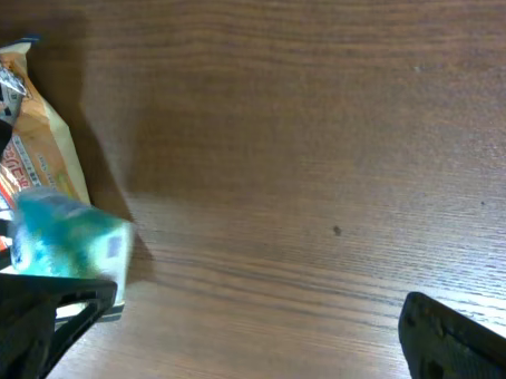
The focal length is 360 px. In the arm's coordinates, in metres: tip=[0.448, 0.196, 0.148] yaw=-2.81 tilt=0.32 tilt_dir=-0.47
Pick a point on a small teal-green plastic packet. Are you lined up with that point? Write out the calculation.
Small teal-green plastic packet: pixel (70, 239)
Going straight down, the gripper lands at: (278, 185)
Error right in the image ~ -0.108 m
Error up in the image ~ -0.021 m
Image right, in the arm's axes = (cos(yaw), sin(yaw)) = (cos(-2.81), sin(-2.81)) = (-0.946, -0.326)
Image up, in the arm's axes = (-sin(yaw), cos(yaw)) = (0.326, -0.946)
Move = error right * image right + error up * image up = -0.108 * (-0.946, -0.326) + (-0.021) * (0.326, -0.946) = (0.095, 0.055) m
Target = tip + move = (0.448, 0.196) + (0.095, 0.055) = (0.543, 0.251) m
Length of the move = sqrt(0.095**2 + 0.055**2) = 0.110 m
Lined up (within 0.02 m)? 0.110 >= 0.02, so no
